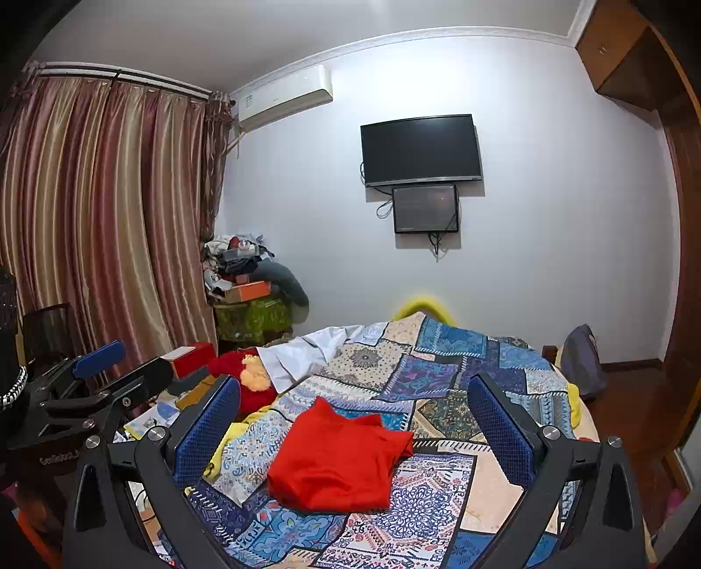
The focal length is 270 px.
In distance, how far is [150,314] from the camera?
4.561 feet

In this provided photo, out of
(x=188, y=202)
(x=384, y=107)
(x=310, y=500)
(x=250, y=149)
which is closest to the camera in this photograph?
(x=310, y=500)

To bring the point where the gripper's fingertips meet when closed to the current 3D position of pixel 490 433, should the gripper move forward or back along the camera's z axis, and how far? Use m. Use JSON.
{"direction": "back", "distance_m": 0.046}

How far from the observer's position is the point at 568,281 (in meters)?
1.327

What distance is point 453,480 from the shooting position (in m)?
0.358

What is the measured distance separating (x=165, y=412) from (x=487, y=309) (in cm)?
181.8

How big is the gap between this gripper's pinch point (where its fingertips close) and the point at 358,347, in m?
0.828

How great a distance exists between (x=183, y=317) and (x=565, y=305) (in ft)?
8.622

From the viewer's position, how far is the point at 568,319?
53.91 inches

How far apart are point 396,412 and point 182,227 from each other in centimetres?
190.3

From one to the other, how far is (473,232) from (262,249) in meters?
1.491

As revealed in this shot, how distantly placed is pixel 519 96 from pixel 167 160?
2.559 metres

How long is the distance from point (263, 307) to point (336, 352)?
0.995 metres

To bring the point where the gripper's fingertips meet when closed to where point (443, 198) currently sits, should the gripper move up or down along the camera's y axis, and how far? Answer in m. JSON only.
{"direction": "up", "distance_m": 0.615}

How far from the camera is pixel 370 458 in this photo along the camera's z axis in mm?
430

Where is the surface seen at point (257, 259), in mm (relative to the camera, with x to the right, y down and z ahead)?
(-680, -250, 1820)

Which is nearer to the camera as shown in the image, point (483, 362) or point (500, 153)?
point (483, 362)

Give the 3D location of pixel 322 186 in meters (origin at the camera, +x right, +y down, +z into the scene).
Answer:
(-0.223, -0.781, 1.812)

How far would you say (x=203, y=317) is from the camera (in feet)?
5.713

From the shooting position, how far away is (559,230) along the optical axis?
1290mm

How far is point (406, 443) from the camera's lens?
472 millimetres

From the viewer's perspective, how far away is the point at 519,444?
6.2cm

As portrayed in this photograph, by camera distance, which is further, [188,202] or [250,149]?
[250,149]

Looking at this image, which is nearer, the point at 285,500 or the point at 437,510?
the point at 437,510

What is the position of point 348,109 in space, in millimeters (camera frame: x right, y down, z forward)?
(-31, -1344, 1606)

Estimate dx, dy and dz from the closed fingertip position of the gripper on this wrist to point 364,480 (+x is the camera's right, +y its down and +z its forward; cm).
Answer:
(1.8, 28.4, 25.2)

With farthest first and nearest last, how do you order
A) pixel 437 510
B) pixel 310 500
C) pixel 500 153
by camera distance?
pixel 500 153, pixel 310 500, pixel 437 510
